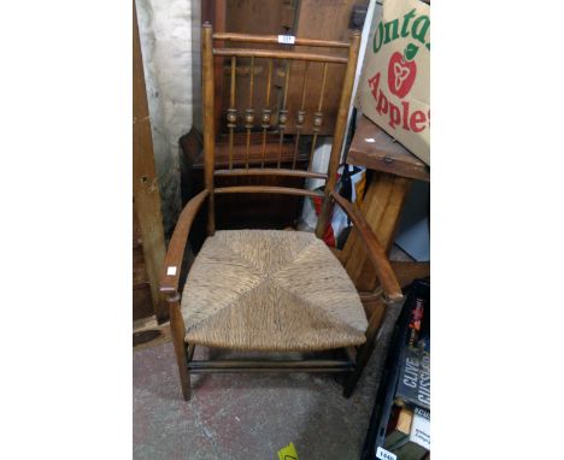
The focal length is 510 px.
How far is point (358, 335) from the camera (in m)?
1.287
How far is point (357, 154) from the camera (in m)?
1.348
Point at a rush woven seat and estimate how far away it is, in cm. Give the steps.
Pixel: (271, 293)
Endpoints: (184, 285), (360, 305)
Span in the image = √((360 − 184)² + (305 − 285)²) = 177 px
Actual span ≈ 47.2 cm
Distance from the camera = focal length × actual span ÷ span in the image = 510 × 47.2 ÷ 177 = 136.0 cm
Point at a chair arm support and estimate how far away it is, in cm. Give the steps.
Pixel: (372, 249)
Endpoints: (333, 192), (400, 299)
Span in the image = √((400 − 333)² + (299 − 192)²) = 126 px
Actual span ≈ 31.8 cm
Distance from the camera = focal length × actual span ÷ span in the image = 510 × 31.8 ÷ 126 = 128.7 cm
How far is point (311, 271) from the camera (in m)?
1.448
